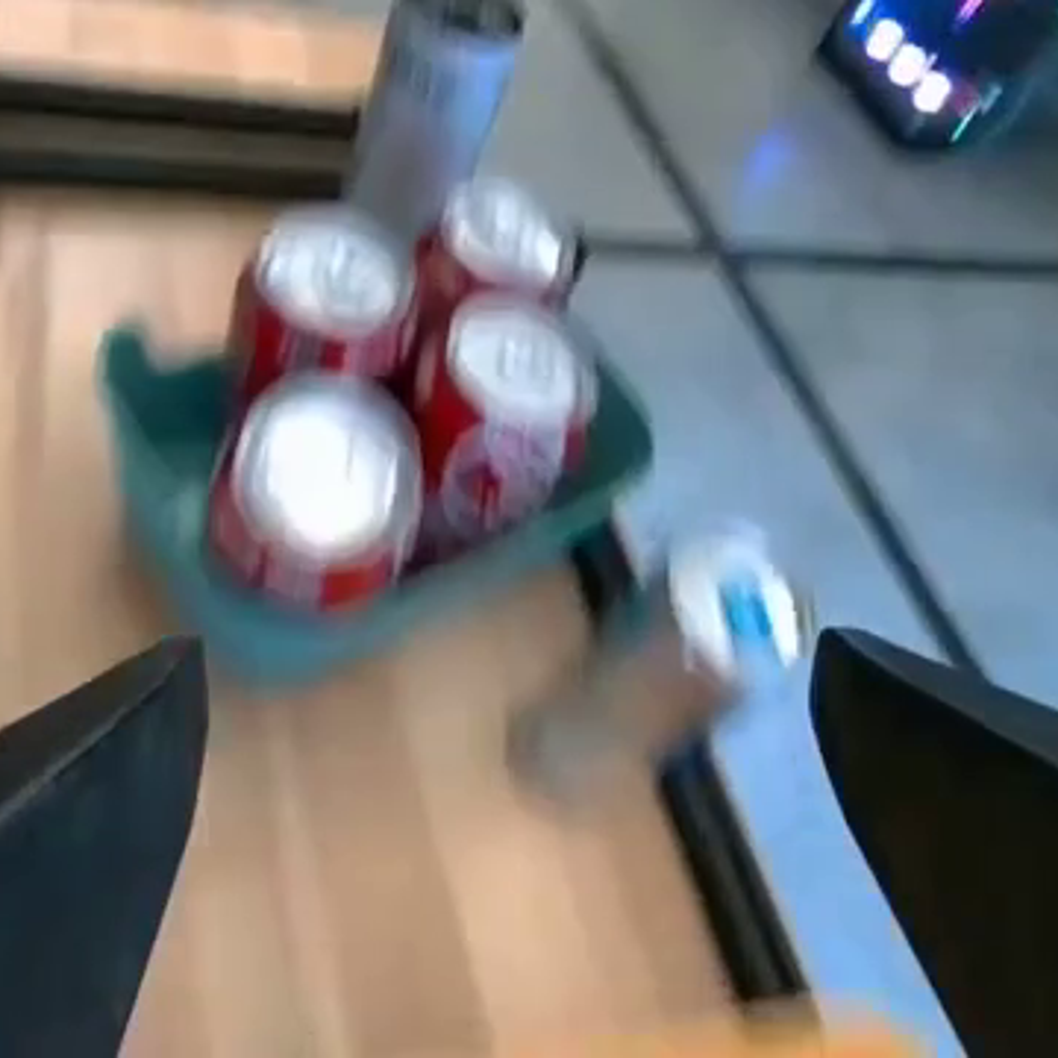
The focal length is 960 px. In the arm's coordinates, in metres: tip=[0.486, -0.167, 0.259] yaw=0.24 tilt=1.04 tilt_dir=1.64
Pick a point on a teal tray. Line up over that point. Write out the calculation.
Teal tray: pixel (163, 398)
Going straight down, the gripper lands at: (226, 1049)
Offset right in the picture ≈ -0.058 m
Offset up in the picture ≈ 0.212 m
Picture right, in the arm's axes = (cos(yaw), sin(yaw)) = (cos(0.24), sin(0.24)) = (0.971, 0.238)
Picture up, in the arm's axes = (-sin(yaw), cos(yaw)) = (-0.238, 0.971)
Move = offset right · picture right + offset up · picture up = -0.058 · (0.971, 0.238) + 0.212 · (-0.238, 0.971) = (-0.107, 0.192) m
New position = tip + move = (0.486, -0.167) + (-0.107, 0.192) = (0.379, 0.025) m
Distance to move = √((-0.107)² + 0.192²) = 0.220 m
Lined up before moving (within 0.02 m)? 0.220 ≥ 0.02, so no
